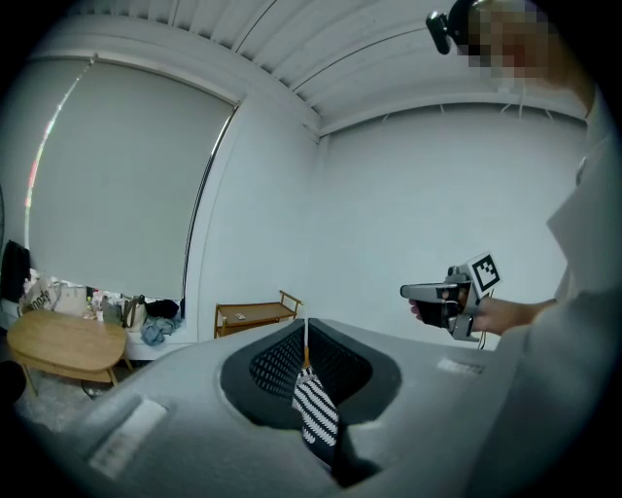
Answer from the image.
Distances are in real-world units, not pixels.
Pixel 230,172 and pixel 253,228 sit about 53.3 centimeters from each other.
Seen from the camera, of pixel 389,278 and pixel 278,345 the further one is pixel 389,278.
In this image, the depth of pixel 253,228 is roughly 131.8 centimeters.
